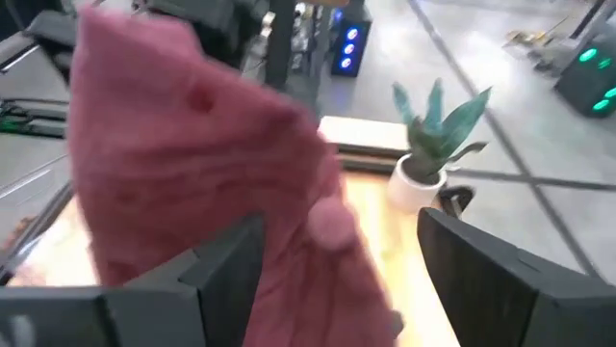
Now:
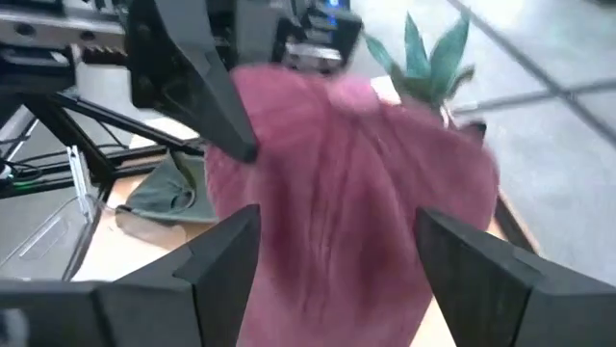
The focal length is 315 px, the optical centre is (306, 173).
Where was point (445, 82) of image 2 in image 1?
[453, 147]
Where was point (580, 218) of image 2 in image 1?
hidden
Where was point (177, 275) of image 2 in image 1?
on the gripper
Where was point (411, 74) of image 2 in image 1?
[427, 131]
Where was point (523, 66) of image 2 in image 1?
[504, 146]
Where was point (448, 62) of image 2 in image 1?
[461, 130]
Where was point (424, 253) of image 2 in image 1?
on the gripper
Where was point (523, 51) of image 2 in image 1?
[506, 133]
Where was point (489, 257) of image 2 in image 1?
on the gripper
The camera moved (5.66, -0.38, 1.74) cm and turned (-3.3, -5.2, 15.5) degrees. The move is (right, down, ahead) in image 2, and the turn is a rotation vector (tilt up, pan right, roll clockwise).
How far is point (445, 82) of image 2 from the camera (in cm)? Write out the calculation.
Match in image 1: (453, 147)
Lens distortion: small
Corrected for the turn = (453, 147) rotated by (3.3, 5.2, -15.5) degrees = (475, 82)
Disparity in x = 475 - 445 = 30 px
Pixels from centre = 475 - 306 = 169 px
Depth = (focal length × move right - pixels from centre × move ahead) / disparity = (315 × 5.66 - 169 × 1.74) / 30 = (1782.9 - 294.06) / 30 = 1488.84 / 30 = 49.6 cm
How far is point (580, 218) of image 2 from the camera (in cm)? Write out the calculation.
Match in image 1: hidden, so can't triangulate
Estimated depth ≈ 136.2 cm
